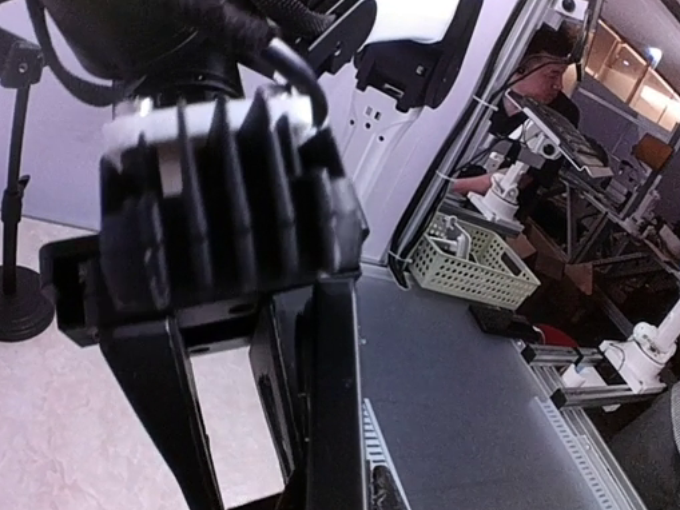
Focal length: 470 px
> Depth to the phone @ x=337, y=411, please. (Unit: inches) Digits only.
3
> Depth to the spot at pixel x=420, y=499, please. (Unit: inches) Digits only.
19
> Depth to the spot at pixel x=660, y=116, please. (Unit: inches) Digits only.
158
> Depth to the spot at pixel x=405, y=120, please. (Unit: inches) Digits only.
18
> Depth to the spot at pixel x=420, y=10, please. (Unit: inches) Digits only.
13
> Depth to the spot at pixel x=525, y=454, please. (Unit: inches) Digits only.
24
